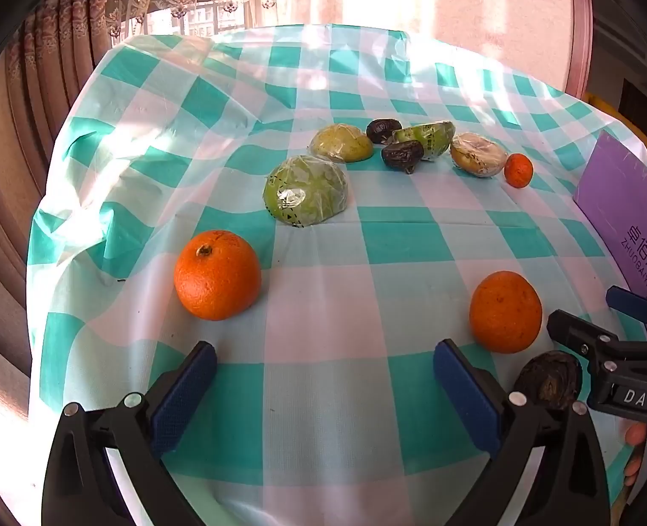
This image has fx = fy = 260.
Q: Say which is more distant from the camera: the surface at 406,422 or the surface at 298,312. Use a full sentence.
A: For the surface at 406,422 versus the surface at 298,312, the deeper object is the surface at 298,312.
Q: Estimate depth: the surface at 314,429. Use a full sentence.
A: The surface at 314,429 appears at a camera distance of 9.0 centimetres.
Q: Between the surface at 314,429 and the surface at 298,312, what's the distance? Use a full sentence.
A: The vector from the surface at 314,429 to the surface at 298,312 has a length of 5.7 centimetres.
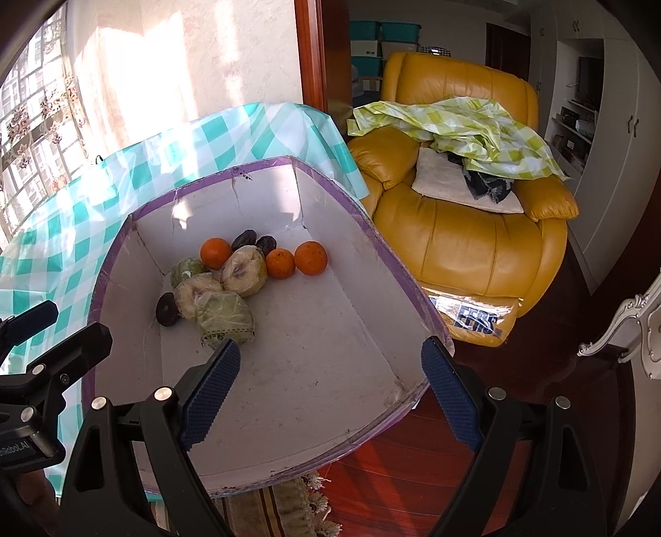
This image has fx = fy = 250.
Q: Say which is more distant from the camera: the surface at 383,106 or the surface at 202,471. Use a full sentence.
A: For the surface at 383,106 versus the surface at 202,471, the deeper object is the surface at 383,106.
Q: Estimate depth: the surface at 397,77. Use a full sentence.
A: The surface at 397,77 appears at a camera distance of 96.8 centimetres.
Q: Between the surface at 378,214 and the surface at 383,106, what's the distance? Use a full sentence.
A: The vector from the surface at 378,214 to the surface at 383,106 has a length of 44.9 centimetres.
